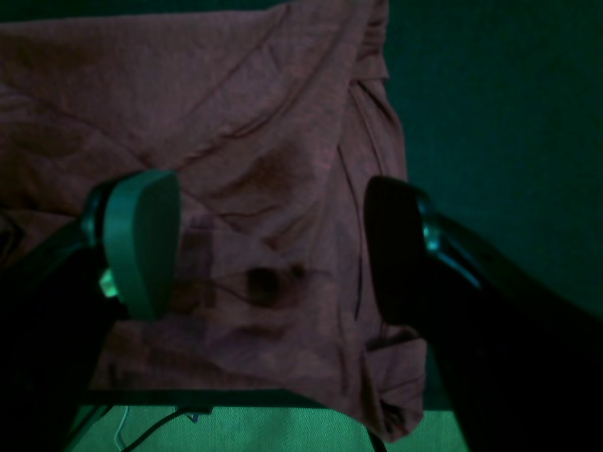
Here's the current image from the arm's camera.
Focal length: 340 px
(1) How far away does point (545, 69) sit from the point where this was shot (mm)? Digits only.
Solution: 188
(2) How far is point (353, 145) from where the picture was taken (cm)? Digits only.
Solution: 17.8
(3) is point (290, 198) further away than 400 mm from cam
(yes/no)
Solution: no
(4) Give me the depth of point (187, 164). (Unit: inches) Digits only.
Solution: 6.8
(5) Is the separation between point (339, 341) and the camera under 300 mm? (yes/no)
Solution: yes
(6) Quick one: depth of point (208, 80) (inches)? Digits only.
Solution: 6.6
